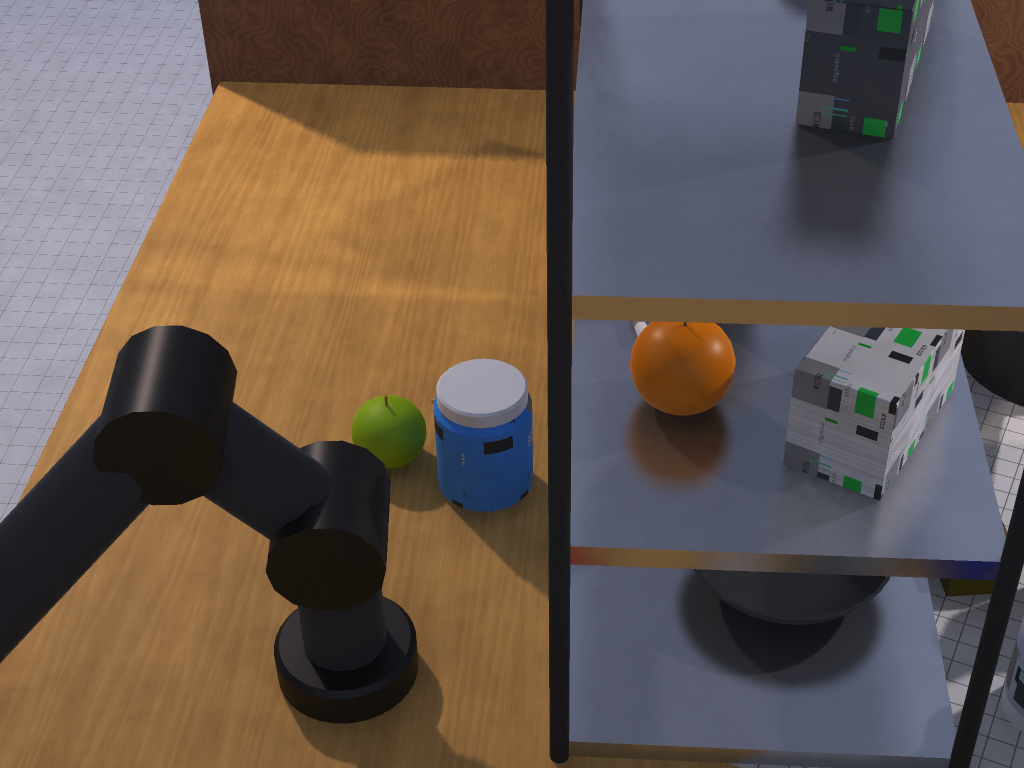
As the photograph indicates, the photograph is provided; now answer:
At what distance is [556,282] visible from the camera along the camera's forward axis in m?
0.832

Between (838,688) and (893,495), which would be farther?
(838,688)

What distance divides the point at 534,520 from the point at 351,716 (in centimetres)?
24.6

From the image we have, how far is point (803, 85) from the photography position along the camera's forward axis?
961 mm

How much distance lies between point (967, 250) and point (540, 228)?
77.6 cm

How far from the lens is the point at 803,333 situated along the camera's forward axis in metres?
1.127

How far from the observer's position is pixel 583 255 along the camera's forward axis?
874 millimetres

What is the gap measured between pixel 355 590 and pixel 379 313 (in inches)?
19.73

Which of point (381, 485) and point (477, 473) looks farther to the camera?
point (477, 473)

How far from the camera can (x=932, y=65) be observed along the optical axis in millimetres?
1036

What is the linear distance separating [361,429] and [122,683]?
28.4 centimetres

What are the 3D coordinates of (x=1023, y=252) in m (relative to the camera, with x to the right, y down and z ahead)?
(0.283, -0.073, 0.868)

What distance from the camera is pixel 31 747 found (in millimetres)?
1111

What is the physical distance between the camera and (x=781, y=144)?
962mm

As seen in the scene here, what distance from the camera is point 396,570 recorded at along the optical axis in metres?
1.238

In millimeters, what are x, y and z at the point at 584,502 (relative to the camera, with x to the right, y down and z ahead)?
(46, 75, 995)

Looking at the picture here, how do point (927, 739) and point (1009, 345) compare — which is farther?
point (1009, 345)
